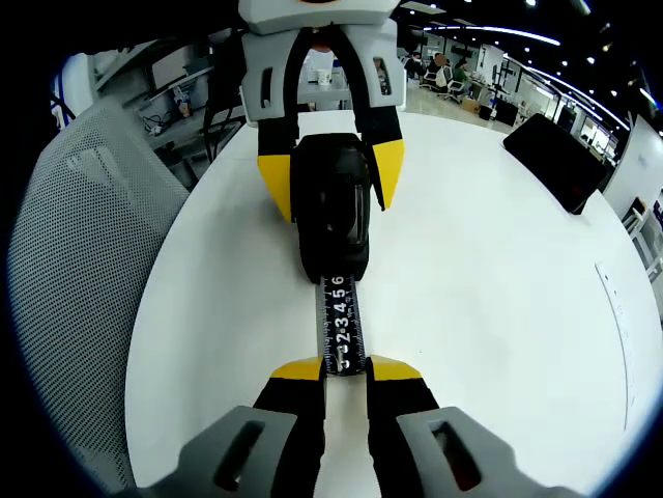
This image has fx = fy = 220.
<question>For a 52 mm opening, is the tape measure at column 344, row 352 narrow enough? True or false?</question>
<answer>True.</answer>
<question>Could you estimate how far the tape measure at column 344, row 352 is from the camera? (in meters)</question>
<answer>The camera is 0.118 m from the tape measure at column 344, row 352.</answer>
